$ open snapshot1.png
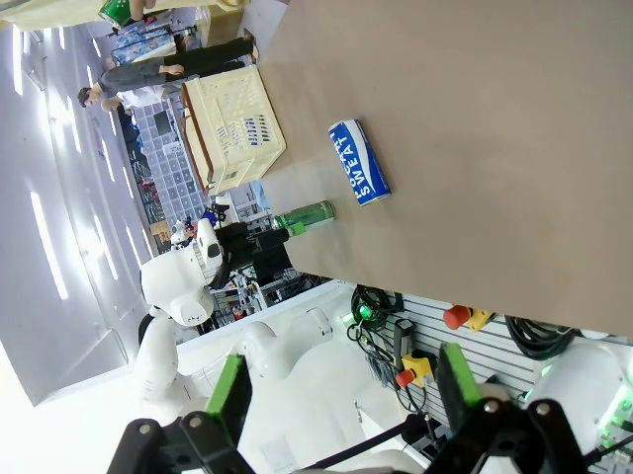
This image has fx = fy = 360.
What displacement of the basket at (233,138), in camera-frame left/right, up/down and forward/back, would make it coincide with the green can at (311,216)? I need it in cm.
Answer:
Right 18.2 centimetres, then down 19.0 centimetres, then back 6.7 centimetres
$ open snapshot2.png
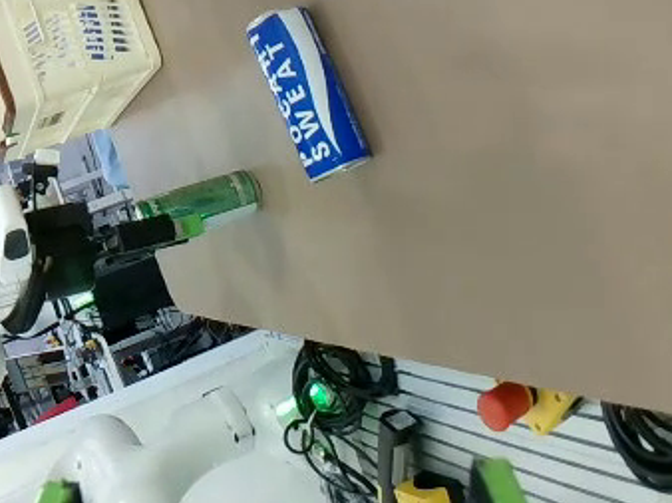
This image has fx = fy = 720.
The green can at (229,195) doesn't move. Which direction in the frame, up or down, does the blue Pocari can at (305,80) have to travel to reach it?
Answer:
Down
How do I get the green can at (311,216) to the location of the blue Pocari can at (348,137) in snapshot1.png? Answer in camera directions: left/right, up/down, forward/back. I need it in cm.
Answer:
Right 6.1 centimetres, then up 10.0 centimetres, then back 21.6 centimetres
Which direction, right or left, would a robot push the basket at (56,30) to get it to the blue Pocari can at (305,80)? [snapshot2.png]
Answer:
Right
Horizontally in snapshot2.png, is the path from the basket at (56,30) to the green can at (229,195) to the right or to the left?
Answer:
Right
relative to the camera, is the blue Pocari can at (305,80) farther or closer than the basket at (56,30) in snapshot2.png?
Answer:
Closer
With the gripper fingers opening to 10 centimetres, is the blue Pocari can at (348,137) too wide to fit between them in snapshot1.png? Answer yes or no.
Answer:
No
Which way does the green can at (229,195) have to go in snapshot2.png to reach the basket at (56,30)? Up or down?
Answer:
Up
